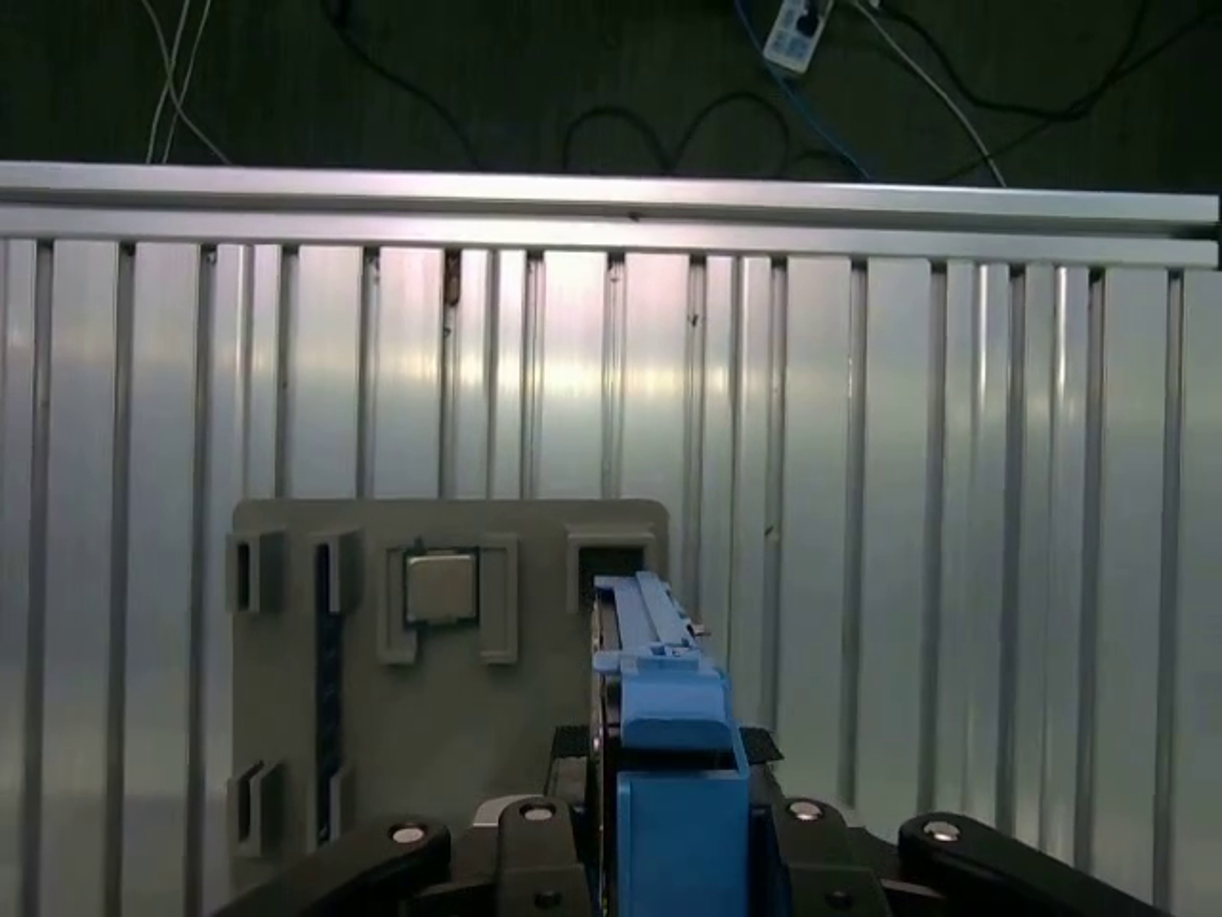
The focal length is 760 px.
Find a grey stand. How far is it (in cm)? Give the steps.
Pixel: (449, 671)
Edges: (447, 500), (452, 821)
Apparent size = sqrt((452 - 447)**2 + (821 - 500)**2) = 321 px
Real size ~ 15.4 cm
Depth = focal length * real size / apparent size = 760 * 15.4 / 321 = 36.5 cm
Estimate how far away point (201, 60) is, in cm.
119.7
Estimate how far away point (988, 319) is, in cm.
37.1
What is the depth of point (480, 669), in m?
0.36
